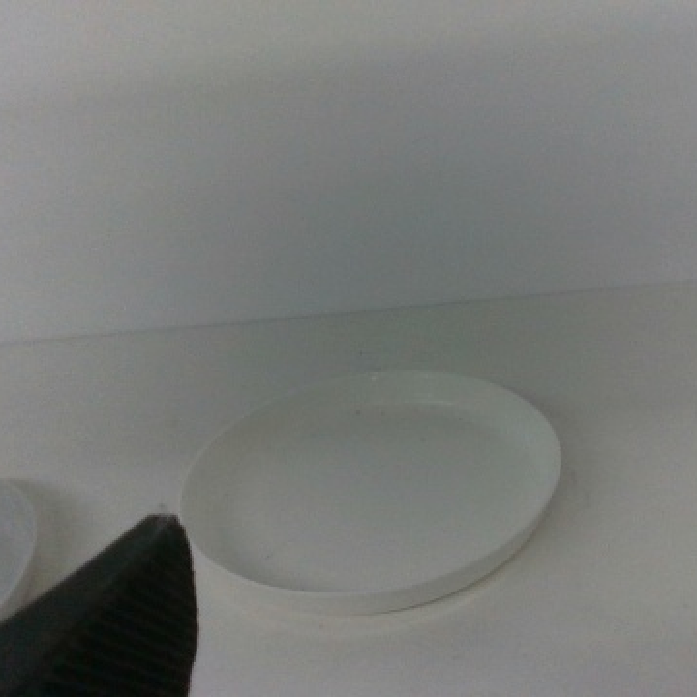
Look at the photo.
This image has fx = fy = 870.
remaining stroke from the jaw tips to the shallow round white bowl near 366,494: 0.288 m
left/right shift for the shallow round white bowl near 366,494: 0.029 m to the left
